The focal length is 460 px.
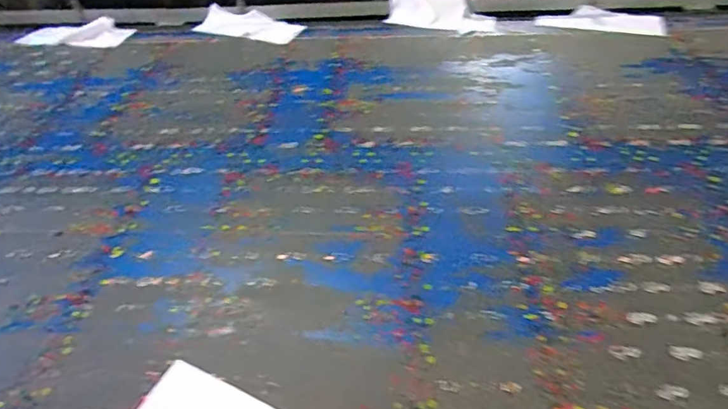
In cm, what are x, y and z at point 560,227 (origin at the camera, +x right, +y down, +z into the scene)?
(32.1, 3.8, 75.1)

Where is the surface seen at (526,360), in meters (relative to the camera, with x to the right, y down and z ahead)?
(0.212, 0.204, 0.600)

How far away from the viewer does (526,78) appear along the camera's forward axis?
1089mm

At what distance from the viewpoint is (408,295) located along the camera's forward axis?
26.68 inches

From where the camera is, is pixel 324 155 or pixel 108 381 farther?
pixel 324 155

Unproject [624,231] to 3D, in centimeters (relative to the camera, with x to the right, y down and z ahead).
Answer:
(42.0, 4.3, 73.9)

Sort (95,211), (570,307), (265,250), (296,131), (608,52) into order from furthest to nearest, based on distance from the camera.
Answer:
(608,52)
(296,131)
(95,211)
(265,250)
(570,307)

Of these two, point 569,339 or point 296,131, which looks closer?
point 569,339

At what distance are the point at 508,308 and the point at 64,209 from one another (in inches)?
30.85

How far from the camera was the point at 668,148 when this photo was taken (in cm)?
87.3

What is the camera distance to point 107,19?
147.9cm

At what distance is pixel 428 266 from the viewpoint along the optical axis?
28.12 inches

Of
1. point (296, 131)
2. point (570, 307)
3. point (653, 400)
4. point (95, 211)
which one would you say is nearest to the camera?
point (653, 400)

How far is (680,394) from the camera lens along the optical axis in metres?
0.555

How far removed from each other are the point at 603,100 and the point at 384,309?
697 mm

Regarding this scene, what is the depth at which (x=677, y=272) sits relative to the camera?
0.678 m

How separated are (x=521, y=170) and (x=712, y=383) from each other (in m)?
0.427

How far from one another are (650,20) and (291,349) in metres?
1.292

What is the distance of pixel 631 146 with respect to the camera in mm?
883

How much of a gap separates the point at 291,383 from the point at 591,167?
0.645 m

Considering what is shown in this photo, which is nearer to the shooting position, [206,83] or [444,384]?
[444,384]

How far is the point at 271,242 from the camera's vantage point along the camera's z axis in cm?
75.9

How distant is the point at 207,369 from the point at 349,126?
1.880 ft
